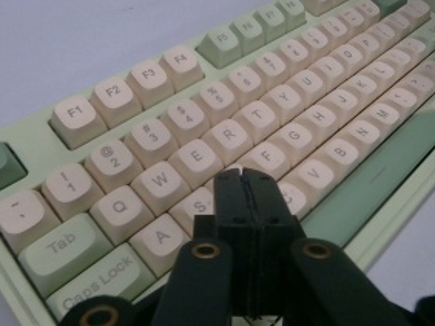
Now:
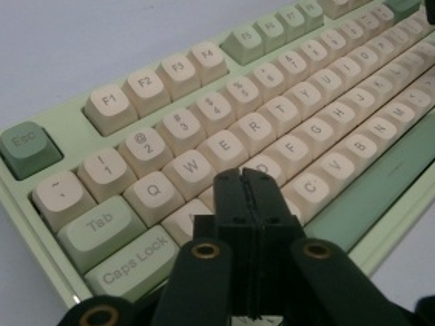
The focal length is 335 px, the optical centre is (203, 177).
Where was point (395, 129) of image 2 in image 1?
[378, 131]
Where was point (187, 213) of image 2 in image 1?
[155, 230]
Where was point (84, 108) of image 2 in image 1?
[50, 121]
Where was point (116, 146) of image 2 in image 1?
[82, 160]
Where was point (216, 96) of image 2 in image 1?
[188, 103]
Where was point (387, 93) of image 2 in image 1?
[372, 93]
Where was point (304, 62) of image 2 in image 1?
[283, 63]
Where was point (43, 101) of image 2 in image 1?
[16, 111]
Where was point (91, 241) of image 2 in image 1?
[52, 264]
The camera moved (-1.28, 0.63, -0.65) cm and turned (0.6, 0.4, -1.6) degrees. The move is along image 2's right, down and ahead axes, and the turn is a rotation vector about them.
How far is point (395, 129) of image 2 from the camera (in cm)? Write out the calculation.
Same point in image 1: (378, 131)
Lens distortion: small
Without the rotation = (378, 131) rotated by (-0.6, -0.4, 1.6) degrees = (376, 140)
Parallax in x = 376 - 395 = -19 px
Pixels from centre = 376 - 203 = 173 px
Depth = (focal length * move right - pixels from centre * move ahead) / parallax = (335 * (-1.28) - 173 * (-0.65)) / (-19) = (-428.8 - (-112.45)) / (-19) = -316.35 / (-19) = 16.7 cm
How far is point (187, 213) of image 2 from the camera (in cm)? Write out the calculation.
Same point in image 1: (155, 230)
Lens distortion: small
Without the rotation = (155, 230) rotated by (-0.6, -0.4, 1.6) degrees = (151, 232)
Parallax in x = 151 - 187 = -36 px
Pixels from centre = 151 - 203 = -52 px
Depth = (focal length * move right - pixels from centre * move ahead) / parallax = (335 * (-1.28) - (-52) * (-0.65)) / (-36) = (-428.8 - 33.8) / (-36) = -462.6 / (-36) = 12.9 cm
